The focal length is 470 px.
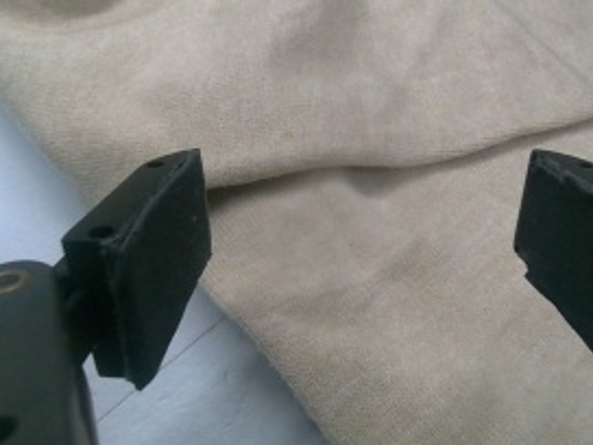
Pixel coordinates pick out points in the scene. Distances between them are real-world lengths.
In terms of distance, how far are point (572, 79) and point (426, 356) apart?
0.126 m

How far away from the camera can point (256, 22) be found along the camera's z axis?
0.187 m

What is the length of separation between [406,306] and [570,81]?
11.4cm

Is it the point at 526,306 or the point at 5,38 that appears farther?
the point at 5,38

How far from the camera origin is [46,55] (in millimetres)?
181

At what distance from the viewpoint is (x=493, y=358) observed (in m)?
0.128

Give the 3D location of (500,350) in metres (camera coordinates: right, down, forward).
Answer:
(0.058, 0.036, 0.129)

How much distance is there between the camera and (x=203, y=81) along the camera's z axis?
170 mm

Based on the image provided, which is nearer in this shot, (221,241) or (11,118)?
(221,241)

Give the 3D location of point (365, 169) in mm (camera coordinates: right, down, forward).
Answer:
(24, -18, 162)

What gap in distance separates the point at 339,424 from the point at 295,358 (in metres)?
0.019

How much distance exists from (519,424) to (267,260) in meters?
0.082

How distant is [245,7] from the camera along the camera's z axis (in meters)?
0.196

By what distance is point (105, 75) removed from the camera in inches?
6.94

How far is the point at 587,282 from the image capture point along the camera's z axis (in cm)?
8.8

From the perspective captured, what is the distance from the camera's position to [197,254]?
103 millimetres

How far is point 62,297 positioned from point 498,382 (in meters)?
0.108

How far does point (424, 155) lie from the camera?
16.3cm

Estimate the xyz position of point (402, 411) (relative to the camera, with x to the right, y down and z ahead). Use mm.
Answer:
(27, 48, 118)

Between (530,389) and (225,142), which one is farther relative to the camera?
(225,142)

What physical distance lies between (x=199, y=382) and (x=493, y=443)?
82mm
